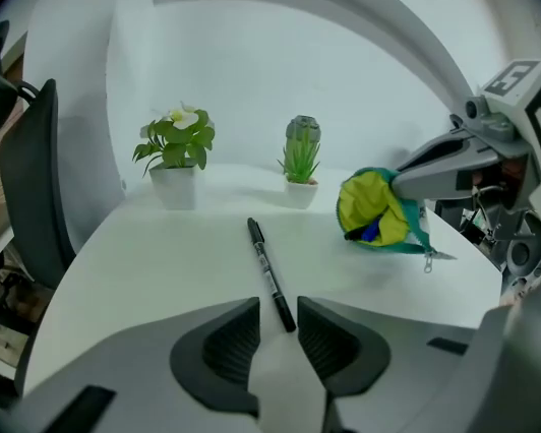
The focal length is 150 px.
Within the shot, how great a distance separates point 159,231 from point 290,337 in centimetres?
19.3

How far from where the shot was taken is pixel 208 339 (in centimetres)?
5.4

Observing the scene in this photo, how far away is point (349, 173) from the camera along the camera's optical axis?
540mm

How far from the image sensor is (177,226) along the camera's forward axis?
0.622ft

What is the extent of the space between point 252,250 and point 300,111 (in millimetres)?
537

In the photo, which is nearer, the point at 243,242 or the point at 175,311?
the point at 175,311

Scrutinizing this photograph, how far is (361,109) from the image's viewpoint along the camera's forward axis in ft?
1.66

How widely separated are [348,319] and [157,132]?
0.798 feet

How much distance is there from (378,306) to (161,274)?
0.21 metres

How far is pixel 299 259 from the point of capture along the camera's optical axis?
0.535ft

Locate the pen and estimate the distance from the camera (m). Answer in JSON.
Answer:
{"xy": [265, 264], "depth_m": 0.141}

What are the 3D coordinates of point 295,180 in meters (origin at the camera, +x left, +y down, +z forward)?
(-0.038, -0.056, 0.230)

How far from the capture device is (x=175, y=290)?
11.7 centimetres

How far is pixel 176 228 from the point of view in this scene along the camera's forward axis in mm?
186

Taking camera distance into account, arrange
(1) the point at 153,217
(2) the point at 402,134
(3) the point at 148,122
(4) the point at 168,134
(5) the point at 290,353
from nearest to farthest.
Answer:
1. (5) the point at 290,353
2. (4) the point at 168,134
3. (1) the point at 153,217
4. (3) the point at 148,122
5. (2) the point at 402,134

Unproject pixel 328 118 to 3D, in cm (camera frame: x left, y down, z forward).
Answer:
(-22.1, -38.1, 51.3)

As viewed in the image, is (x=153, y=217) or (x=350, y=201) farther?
(x=153, y=217)

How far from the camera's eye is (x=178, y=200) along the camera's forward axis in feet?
0.69
